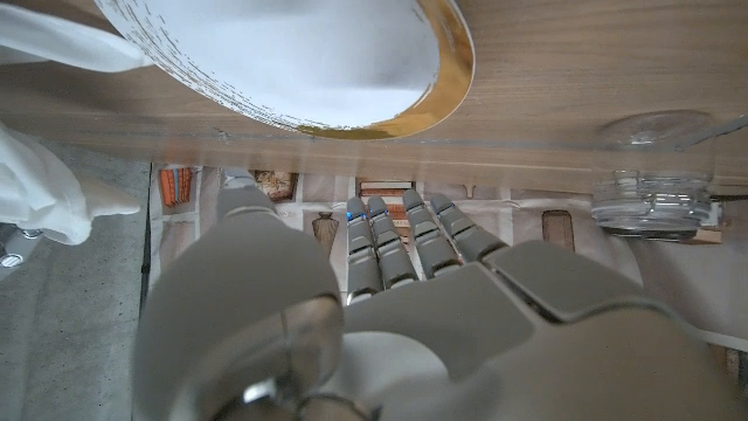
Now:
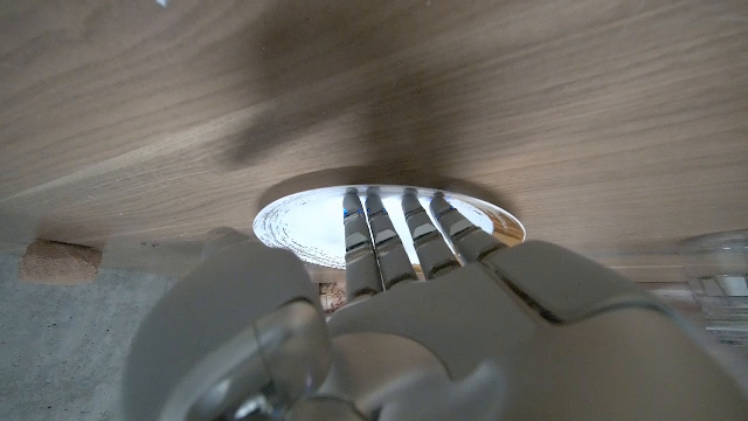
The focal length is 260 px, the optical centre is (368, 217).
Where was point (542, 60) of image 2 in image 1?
out of view
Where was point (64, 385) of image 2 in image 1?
out of view
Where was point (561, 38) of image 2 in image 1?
out of view
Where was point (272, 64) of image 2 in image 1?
out of view
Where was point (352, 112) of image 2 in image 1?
out of view
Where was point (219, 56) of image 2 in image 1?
out of view
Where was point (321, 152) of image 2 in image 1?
out of view
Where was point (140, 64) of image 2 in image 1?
out of view
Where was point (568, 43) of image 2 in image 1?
out of view
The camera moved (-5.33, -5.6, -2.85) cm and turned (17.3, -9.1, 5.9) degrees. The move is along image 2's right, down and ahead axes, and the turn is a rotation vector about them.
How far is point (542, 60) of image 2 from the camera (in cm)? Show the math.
In image 1: out of view, so can't triangulate
Depth by eye ≈ 7.6 cm
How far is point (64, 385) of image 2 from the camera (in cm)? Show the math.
In image 1: out of view, so can't triangulate
Depth by eye ≈ 41.9 cm
